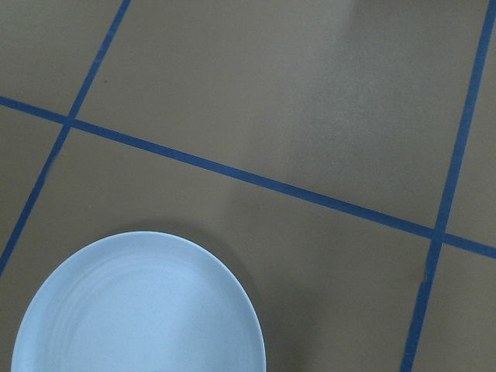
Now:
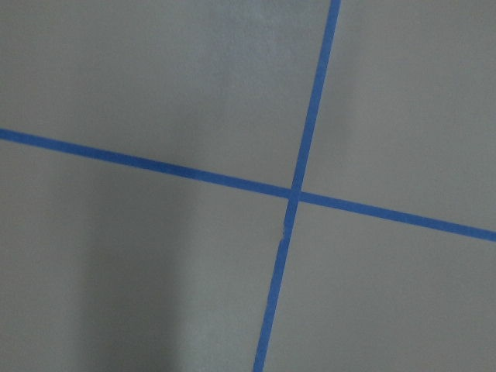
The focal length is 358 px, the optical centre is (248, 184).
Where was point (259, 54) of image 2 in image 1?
[404, 100]
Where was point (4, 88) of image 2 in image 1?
[177, 117]
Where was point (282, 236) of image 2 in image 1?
[423, 278]
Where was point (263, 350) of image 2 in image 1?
out of view
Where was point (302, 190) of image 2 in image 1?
[447, 232]
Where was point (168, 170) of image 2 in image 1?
[310, 199]
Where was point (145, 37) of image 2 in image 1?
[299, 82]
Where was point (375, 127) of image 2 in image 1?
out of view
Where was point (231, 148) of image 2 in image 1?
[372, 183]
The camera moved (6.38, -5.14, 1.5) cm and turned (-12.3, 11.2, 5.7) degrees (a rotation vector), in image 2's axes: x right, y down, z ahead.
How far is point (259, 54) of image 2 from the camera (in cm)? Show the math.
In image 1: (404, 100)
Lens distortion: small
With the camera's turn undone = (404, 100) rotated by (12.3, -11.2, -5.7) degrees = (322, 9)
Parallax in x = 322 − 259 = 63 px
Pixels from centre = 322 − 248 = 74 px
Depth = (focal length × move right − pixels from centre × move ahead) / parallax = (358 × 6.38 − 74 × 1.5) / 63 = (2284.04 − 111) / 63 = 2173.04 / 63 = 34.5 cm
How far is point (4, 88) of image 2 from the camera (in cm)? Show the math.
In image 1: (177, 117)
Lens distortion: small
With the camera's turn undone = (177, 117) rotated by (12.3, -11.2, -5.7) degrees = (81, 38)
Parallax in x = 81 − 4 = 77 px
Pixels from centre = 81 − 248 = -167 px
Depth = (focal length × move right − pixels from centre × move ahead) / parallax = (358 × 6.38 − (-167) × 1.5) / 77 = (2284.04 − (-250.5)) / 77 = 2534.54 / 77 = 32.9 cm
